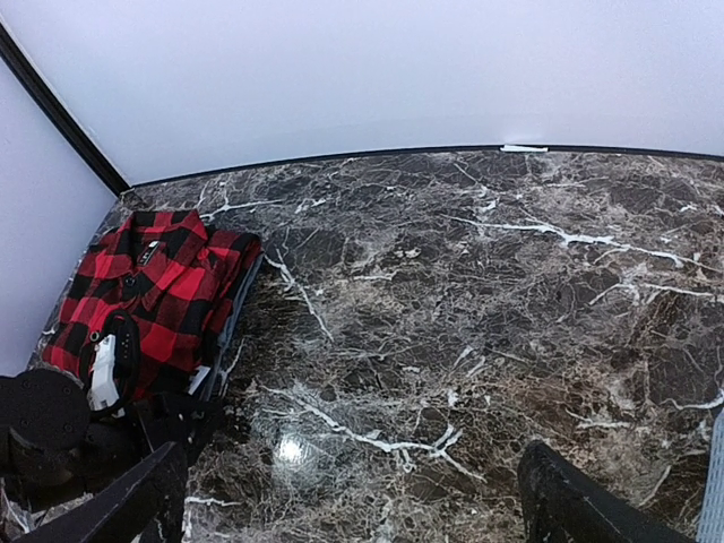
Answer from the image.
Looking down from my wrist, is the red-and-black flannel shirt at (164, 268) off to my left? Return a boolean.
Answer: true
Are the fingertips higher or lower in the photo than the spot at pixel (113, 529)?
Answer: In the photo, the fingertips appear higher than the spot at pixel (113, 529).
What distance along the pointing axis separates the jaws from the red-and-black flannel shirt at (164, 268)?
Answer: I'd say 29.5 cm.
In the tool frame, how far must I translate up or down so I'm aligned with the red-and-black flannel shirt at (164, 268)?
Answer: Go 7.9 cm down.
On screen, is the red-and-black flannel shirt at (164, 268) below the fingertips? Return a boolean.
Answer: False.
